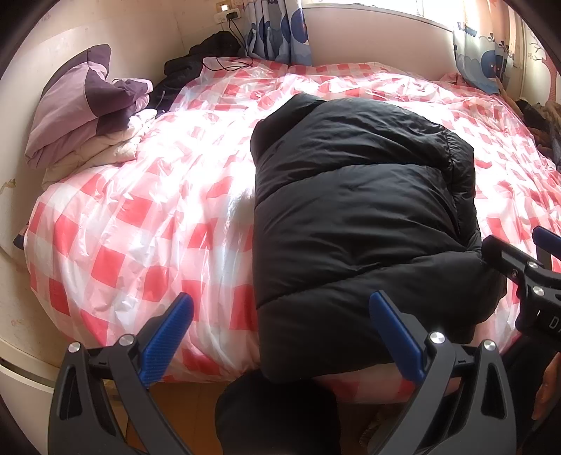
the black jacket @ 357,224 or the bed @ 116,224 farther away ... The bed
the surface at 329,332 or the surface at 129,225 farther away ... The surface at 129,225
the surface at 409,106 or the surface at 303,323 farther away ... The surface at 409,106
